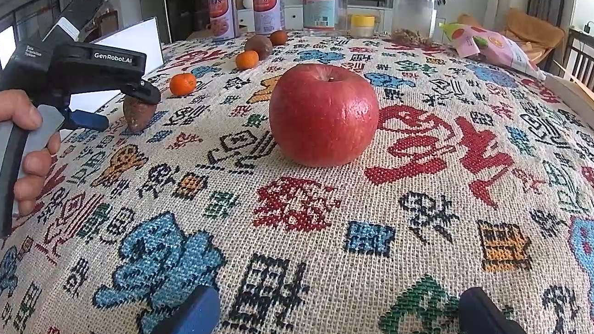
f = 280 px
Measured across, the red apple @ (324, 116) comes to 2.4 inches.
The z-distance from the camera to the red apple @ (324, 116) is 5.4 inches.
